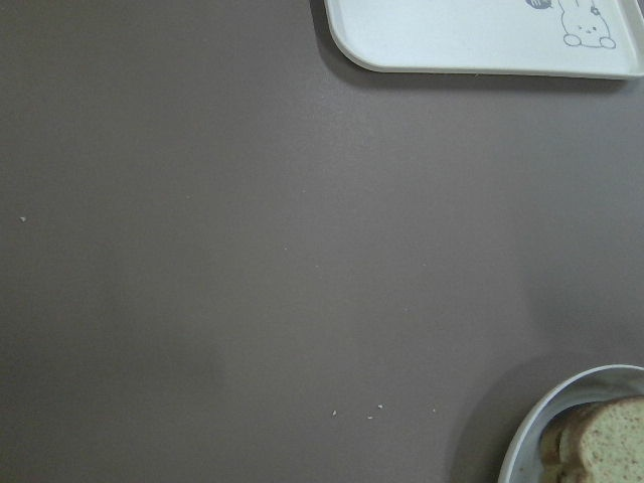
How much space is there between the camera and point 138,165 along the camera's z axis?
0.270 meters

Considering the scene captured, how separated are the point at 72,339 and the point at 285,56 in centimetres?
21.8

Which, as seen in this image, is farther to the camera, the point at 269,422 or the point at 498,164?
the point at 498,164

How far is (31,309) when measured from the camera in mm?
236

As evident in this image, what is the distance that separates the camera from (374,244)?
0.301 m

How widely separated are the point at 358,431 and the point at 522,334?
13.2 cm

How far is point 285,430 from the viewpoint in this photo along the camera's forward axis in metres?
0.256

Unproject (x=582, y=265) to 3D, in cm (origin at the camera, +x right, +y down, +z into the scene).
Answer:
(19.2, 1.5, 34.5)

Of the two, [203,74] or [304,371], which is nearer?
[304,371]

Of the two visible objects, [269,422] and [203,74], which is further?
[203,74]

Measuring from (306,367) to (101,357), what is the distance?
0.109 meters

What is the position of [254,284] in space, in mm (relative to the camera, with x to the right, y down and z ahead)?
(-40, 23, 271)

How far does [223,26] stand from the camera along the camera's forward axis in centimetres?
31.0

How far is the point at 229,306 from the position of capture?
264 mm

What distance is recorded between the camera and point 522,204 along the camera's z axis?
0.344 m

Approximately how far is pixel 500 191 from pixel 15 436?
327 millimetres

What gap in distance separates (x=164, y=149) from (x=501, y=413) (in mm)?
263

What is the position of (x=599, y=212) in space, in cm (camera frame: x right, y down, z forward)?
(21.5, -2.4, 36.3)

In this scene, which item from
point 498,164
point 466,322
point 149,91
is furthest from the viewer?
point 498,164

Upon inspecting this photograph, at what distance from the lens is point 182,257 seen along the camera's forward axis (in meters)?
0.264

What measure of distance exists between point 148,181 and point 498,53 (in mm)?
286

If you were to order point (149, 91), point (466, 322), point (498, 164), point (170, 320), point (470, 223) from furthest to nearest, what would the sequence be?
point (498, 164) → point (470, 223) → point (466, 322) → point (149, 91) → point (170, 320)

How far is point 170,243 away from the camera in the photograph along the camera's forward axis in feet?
0.866
